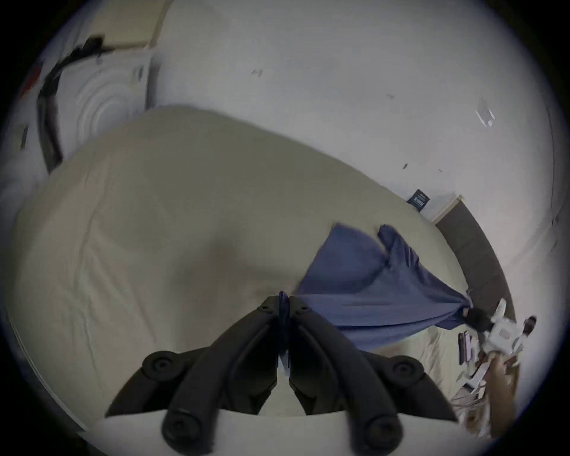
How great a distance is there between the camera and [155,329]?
0.140 meters

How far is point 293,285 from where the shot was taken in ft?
0.842

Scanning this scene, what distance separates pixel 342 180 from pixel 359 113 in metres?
0.420

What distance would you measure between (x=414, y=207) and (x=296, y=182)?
1.085m

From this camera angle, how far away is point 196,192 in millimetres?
297

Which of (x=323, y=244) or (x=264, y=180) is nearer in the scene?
(x=323, y=244)

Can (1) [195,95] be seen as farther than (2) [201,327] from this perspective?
Yes

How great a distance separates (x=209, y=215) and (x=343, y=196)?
0.418 meters

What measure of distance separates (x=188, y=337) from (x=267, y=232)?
0.702 ft

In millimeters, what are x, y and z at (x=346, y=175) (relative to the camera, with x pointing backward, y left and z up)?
(-700, -277, 241)

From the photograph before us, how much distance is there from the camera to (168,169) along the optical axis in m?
0.306

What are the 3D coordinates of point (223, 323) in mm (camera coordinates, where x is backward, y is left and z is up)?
(-183, 79, -120)

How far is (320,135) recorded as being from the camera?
2.607 ft

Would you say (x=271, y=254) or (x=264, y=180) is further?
(x=264, y=180)

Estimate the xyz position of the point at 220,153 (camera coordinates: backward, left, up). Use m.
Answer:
(-0.421, 0.182, 0.211)

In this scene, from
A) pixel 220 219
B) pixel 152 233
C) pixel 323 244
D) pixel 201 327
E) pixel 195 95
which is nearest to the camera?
pixel 201 327

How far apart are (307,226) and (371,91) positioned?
798 mm

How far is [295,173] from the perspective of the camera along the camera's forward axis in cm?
50.3

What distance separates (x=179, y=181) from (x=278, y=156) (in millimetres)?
343

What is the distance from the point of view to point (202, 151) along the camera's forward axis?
398mm

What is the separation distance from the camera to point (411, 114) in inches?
23.59

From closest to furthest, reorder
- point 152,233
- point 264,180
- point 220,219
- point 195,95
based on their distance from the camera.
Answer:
1. point 152,233
2. point 220,219
3. point 264,180
4. point 195,95

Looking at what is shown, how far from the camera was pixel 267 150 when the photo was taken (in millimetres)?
545
